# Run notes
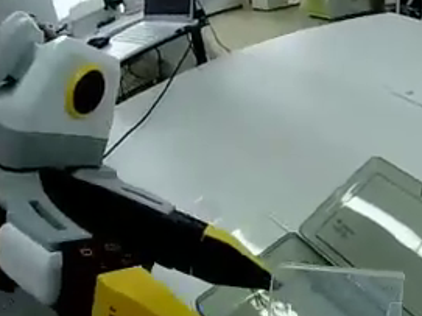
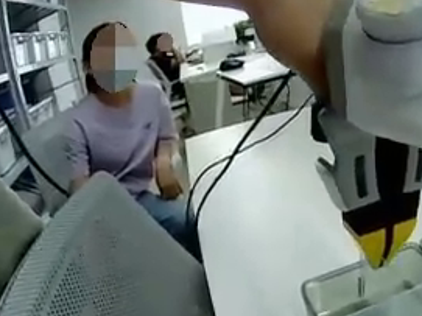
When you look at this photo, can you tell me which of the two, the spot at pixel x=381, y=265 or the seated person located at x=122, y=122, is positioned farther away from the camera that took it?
seated person located at x=122, y=122

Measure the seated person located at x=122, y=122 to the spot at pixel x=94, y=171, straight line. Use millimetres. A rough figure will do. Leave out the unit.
198

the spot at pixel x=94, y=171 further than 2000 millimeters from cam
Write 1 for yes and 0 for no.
0

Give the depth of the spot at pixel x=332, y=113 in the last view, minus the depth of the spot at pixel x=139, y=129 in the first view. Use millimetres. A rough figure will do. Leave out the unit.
-505

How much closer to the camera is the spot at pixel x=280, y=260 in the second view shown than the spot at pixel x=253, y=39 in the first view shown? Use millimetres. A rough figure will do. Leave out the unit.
2975

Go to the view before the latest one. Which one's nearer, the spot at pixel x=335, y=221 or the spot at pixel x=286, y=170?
spot at pixel x=335, y=221

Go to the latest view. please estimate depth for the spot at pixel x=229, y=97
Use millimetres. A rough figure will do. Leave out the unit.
2389

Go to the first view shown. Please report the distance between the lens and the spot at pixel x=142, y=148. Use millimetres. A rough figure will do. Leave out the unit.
598

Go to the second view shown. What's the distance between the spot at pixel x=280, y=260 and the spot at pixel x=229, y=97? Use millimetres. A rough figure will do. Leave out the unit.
2115

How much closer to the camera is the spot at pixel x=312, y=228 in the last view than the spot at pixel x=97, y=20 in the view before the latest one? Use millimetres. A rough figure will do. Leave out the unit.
1998

